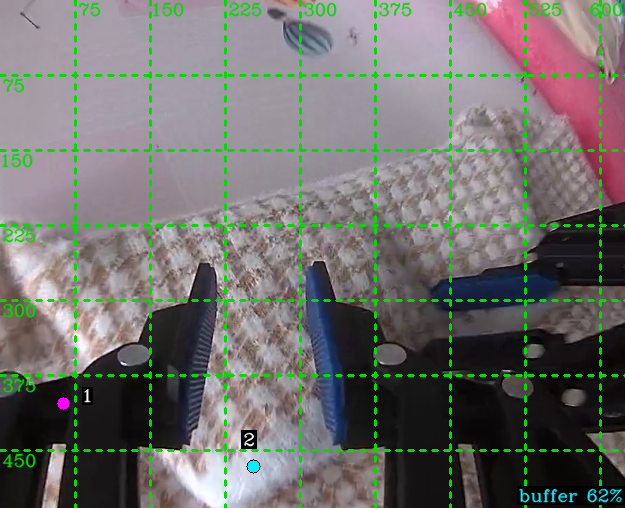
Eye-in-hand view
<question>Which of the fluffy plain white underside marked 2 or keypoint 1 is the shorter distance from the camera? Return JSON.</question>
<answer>{"value": "keypoint 1"}</answer>
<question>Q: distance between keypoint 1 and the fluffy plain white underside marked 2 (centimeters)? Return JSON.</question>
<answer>{"value_cm": 7.6}</answer>
